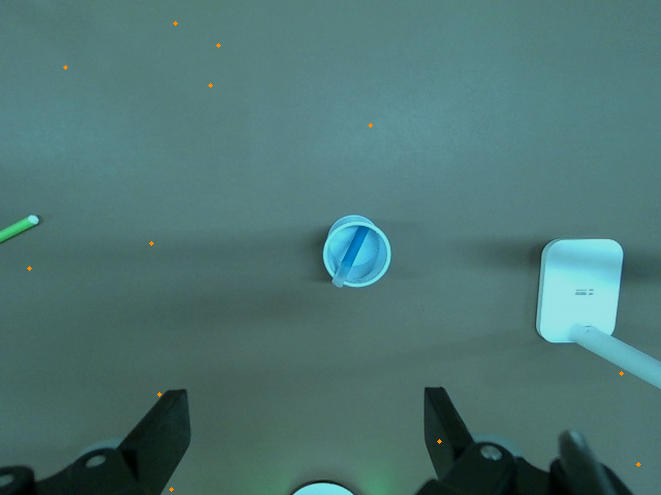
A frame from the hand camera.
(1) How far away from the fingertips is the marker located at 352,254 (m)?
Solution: 0.423
